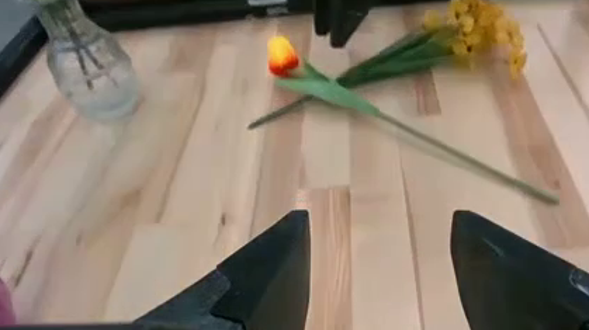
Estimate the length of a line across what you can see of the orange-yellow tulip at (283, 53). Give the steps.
True span: about 4.2 cm
Endpoints: (283, 35), (283, 76)
Span in the image = 76 - 35 = 41 px
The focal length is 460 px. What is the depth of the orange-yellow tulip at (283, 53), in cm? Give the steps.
Depth = focal length * true span / span in the image = 460 * 4.2 / 41 = 47.1 cm
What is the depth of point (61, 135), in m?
0.461
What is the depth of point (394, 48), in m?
0.487
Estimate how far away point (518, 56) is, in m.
0.459
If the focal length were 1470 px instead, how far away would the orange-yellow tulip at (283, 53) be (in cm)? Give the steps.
Depth = focal length * true span / span in the image = 1470 * 4.2 / 41 = 150.6 cm
